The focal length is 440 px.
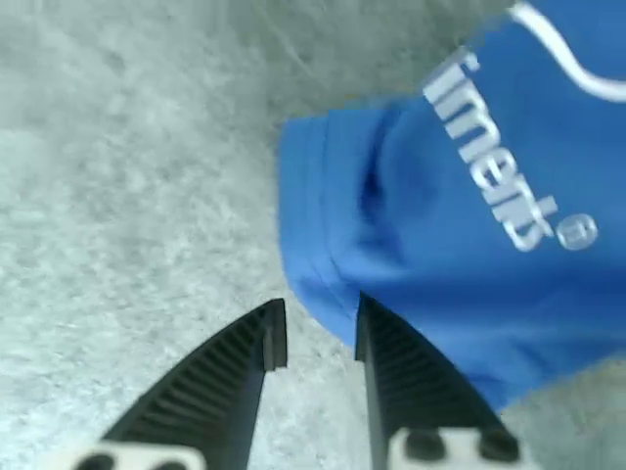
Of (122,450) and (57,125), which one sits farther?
(57,125)

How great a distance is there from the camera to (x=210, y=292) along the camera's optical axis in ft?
0.583

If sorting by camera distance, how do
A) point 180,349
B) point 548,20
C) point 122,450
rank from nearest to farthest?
point 122,450 → point 548,20 → point 180,349

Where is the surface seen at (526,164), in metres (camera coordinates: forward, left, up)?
(0.152, -0.074, 0.025)

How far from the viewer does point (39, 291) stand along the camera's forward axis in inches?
6.96

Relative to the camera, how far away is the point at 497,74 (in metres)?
0.143

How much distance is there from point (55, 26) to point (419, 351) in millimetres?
147

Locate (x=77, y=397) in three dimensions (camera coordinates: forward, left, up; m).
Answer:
(0.198, 0.104, -0.072)

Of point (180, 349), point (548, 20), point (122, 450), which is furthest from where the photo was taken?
point (180, 349)

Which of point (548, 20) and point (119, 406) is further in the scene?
point (119, 406)

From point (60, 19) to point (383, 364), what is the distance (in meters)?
0.143

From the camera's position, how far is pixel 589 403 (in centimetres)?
20.0

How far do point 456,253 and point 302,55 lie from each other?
3.48 inches

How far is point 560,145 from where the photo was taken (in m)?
0.149

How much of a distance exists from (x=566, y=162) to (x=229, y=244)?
0.404 ft

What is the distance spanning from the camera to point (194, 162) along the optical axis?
158 millimetres

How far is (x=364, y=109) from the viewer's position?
150 mm

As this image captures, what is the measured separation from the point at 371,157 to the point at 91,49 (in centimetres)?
9.8

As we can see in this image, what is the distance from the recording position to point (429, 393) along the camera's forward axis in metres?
0.090

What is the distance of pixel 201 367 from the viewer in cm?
10.0

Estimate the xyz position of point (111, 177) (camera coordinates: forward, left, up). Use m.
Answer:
(0.159, 0.072, 0.021)

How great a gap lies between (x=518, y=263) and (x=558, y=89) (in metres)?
0.061

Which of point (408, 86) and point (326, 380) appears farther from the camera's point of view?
point (326, 380)
